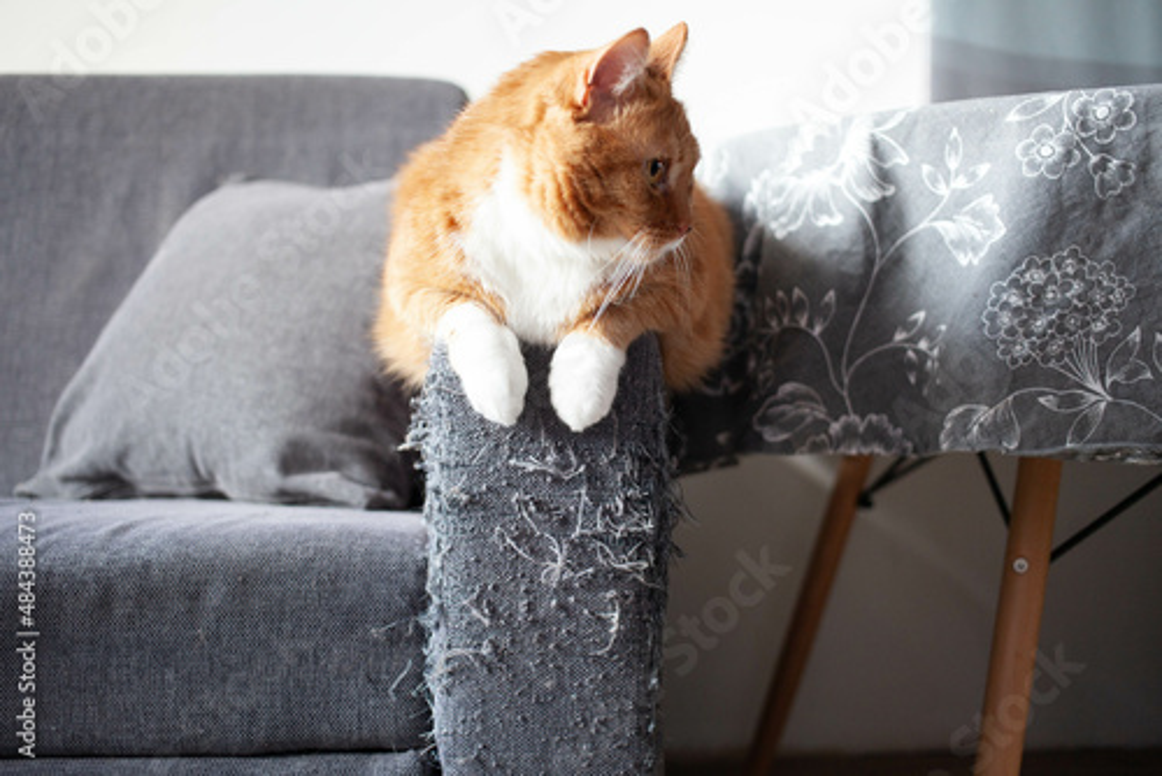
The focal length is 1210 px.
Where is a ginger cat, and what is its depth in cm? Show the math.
Location: (561, 238)
Edges: (417, 386), (682, 24)
Span in pixels = sqrt((682 - 417)^2 + (386 - 24)^2) = 449 px
Actual span ≈ 27.0 cm
Depth = focal length * actual span / span in pixels = 1210 * 27.0 / 449 = 72.8 cm
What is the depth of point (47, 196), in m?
1.045
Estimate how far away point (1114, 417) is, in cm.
69.9
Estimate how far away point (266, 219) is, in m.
0.952
